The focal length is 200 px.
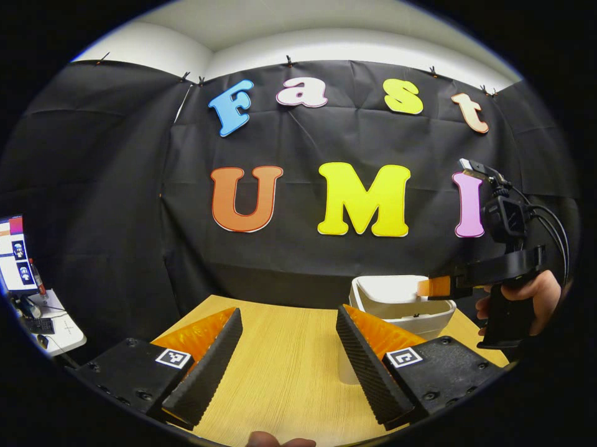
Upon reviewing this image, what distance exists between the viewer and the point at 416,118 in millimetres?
732

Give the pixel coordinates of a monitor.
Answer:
[12, 252]

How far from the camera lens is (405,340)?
0.080 meters

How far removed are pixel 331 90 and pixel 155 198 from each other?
103.8 cm

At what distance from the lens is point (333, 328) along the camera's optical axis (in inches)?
26.76

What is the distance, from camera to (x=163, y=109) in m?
0.678

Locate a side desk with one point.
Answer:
[55,323]

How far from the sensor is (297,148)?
0.812 m

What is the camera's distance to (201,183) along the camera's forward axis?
822 millimetres

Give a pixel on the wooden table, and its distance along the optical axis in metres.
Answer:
(283, 373), 0.423 metres

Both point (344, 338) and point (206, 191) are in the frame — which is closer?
point (344, 338)

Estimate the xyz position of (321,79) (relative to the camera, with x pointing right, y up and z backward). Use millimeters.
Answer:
(122, 853, -777)

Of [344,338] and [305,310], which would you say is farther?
[305,310]

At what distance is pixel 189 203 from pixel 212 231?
18.5 centimetres

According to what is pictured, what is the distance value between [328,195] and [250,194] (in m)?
0.329

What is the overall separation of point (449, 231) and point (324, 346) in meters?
0.752

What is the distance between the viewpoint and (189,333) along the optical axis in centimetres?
8.7

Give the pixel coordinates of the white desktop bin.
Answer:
[399,310]

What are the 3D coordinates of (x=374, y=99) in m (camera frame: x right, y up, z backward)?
(0.372, 0.691, -0.747)

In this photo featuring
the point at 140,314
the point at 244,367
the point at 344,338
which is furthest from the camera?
the point at 140,314

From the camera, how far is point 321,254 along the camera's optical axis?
0.823m
